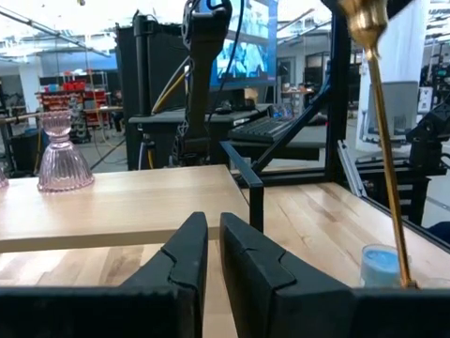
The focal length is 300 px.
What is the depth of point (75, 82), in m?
4.176
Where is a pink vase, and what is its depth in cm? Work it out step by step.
Position in the image: (65, 173)
Opposite edges: (65, 111), (65, 190)
Span in pixels = 190 - 111 = 79 px
Actual span ≈ 9.6 cm
Depth = focal length × actual span / span in pixels = 300 × 9.6 / 79 = 36.5 cm
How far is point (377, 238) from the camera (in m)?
0.556
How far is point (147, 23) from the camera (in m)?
1.214
